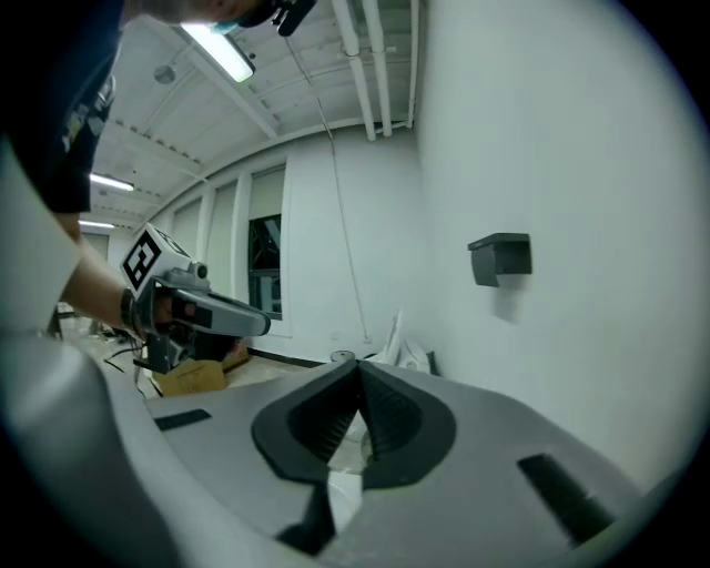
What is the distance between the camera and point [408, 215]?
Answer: 5.0 ft
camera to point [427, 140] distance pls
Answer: 3.5 ft
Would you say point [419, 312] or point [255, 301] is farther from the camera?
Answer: point [255, 301]
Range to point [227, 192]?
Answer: 7.3 ft
